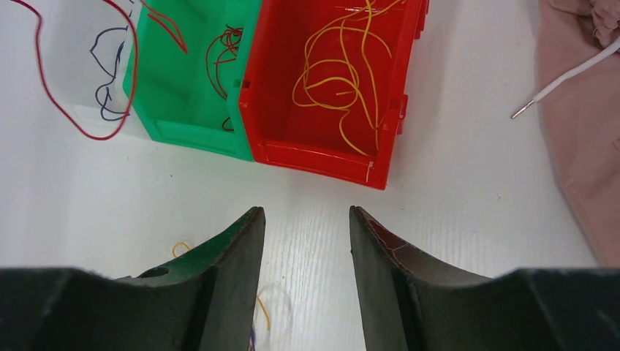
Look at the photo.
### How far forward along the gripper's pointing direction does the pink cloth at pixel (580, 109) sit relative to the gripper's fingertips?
The remaining forward travel before the fingers are even with the pink cloth at pixel (580, 109) is 98 mm.

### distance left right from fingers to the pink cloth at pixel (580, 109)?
The side offset from the fingertips to the pink cloth at pixel (580, 109) works out to 196 mm right.

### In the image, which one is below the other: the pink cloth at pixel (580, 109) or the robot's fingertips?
The robot's fingertips appear below the pink cloth at pixel (580, 109) in the image.

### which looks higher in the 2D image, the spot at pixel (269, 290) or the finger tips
In the 2D image, the finger tips appear higher than the spot at pixel (269, 290).

